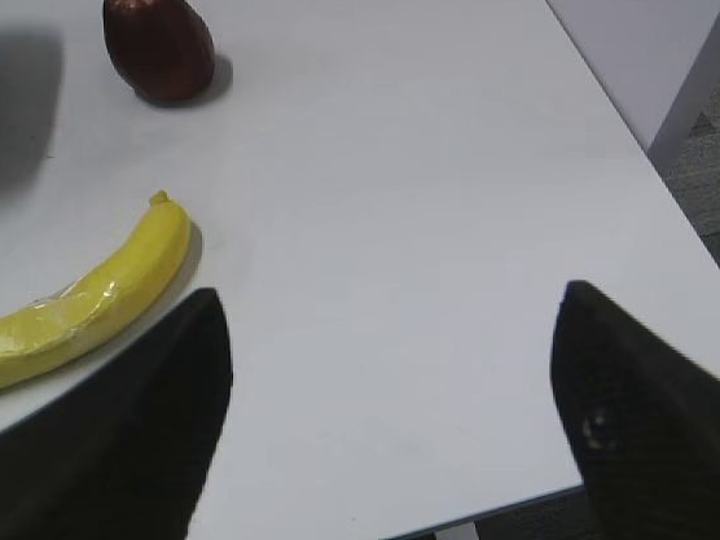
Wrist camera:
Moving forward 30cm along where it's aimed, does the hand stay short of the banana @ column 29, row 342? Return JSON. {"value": false}
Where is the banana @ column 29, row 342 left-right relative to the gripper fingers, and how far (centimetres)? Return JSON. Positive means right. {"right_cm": -18.8}
